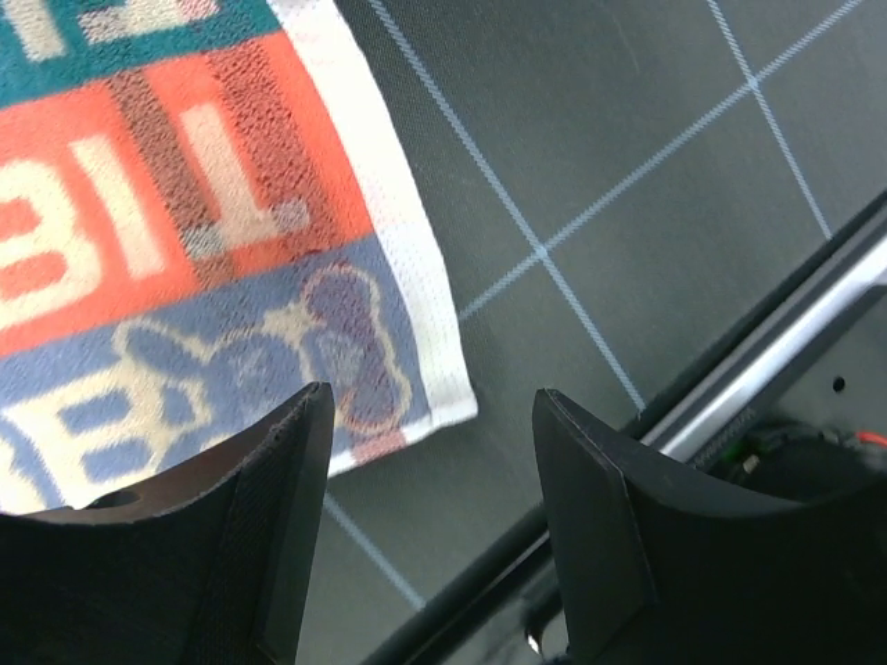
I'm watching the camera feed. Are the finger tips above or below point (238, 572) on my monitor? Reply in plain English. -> In the image, the finger tips are above point (238, 572).
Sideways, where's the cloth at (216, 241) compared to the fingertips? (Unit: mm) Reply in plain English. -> 61 mm left, roughly.
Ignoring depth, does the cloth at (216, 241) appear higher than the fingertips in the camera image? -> Yes.
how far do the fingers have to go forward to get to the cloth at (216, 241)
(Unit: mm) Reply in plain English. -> 38 mm in the pointing direction.
